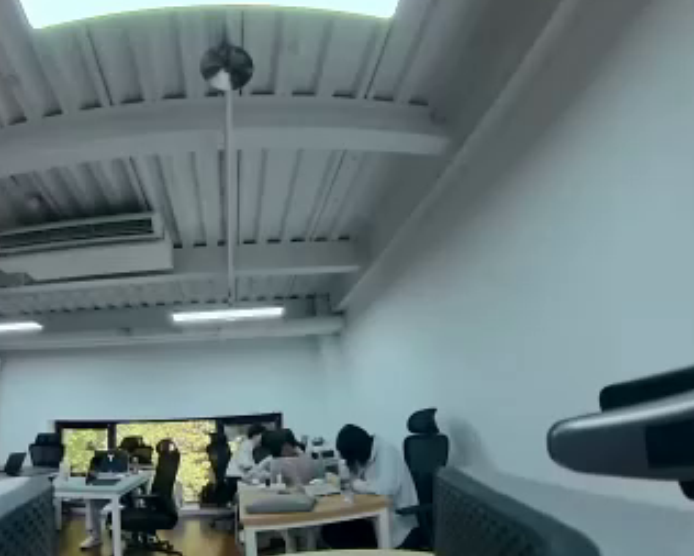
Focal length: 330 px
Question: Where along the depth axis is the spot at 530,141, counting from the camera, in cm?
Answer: 159.0cm.

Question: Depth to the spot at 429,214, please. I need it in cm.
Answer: 246.0cm.

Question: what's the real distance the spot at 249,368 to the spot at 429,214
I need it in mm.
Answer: 3144mm.

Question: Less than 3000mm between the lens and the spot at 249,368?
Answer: No.

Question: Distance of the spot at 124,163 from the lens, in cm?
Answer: 181.4cm.

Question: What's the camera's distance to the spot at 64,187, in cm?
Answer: 176.8cm.

